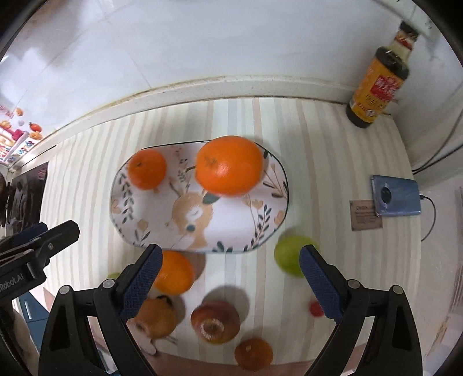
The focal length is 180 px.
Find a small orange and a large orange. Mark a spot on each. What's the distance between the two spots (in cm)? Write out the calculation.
Small orange: pixel (146, 169), depth ≈ 23.0 cm
Large orange: pixel (229, 165), depth ≈ 19.5 cm
Difference in the image plane ≈ 11.6 cm
Depth difference = 23.0 − 19.5 = 3.5 cm
Total distance = √(difference in the image plane² + depth difference²) = √(11.6² + 3.5²) = 12.1 cm
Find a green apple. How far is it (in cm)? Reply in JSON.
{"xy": [290, 254], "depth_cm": 19.7}
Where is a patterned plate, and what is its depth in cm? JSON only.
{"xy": [139, 228], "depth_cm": 25.5}
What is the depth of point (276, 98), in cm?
29.7
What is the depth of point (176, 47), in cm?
19.7
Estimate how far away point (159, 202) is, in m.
0.27
